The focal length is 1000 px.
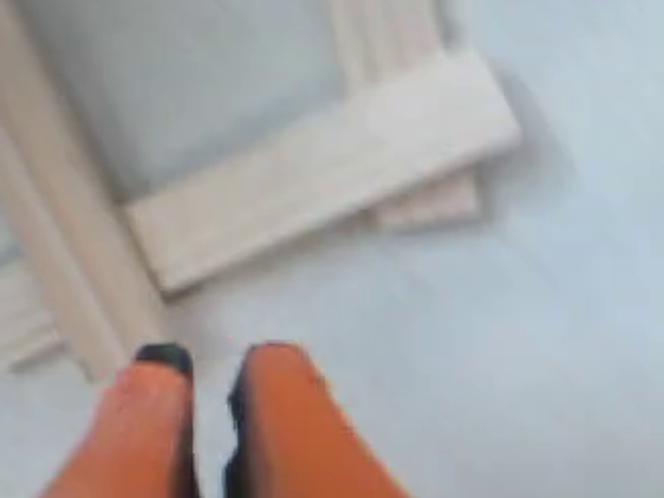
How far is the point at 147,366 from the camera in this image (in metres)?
0.107

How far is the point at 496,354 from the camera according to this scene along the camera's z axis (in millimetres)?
187

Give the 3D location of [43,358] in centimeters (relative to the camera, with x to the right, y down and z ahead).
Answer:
(-5.7, 2.2, 19.6)

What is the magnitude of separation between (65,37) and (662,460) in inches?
5.14

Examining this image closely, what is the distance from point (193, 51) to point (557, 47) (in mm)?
63

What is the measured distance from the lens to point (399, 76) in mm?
176

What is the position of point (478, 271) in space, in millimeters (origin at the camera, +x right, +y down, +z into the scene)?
(26, 4, 183)

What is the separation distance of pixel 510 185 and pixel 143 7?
0.073 meters

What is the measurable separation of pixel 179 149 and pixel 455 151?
5.0 cm

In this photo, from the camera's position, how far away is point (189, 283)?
0.189m

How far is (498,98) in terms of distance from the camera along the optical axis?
0.175 metres

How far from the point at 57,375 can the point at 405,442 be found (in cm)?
6.8

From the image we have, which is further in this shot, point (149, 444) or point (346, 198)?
point (346, 198)

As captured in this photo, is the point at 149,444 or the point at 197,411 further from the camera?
the point at 197,411

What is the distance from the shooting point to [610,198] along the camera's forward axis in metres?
0.178

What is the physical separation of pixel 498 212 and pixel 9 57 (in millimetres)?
94

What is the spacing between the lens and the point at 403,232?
0.601ft

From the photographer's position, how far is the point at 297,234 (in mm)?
185

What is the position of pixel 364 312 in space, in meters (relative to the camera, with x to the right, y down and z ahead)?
(0.006, 0.011, 0.187)

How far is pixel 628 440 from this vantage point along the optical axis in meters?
0.188

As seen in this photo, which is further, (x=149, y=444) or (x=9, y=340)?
(x=9, y=340)
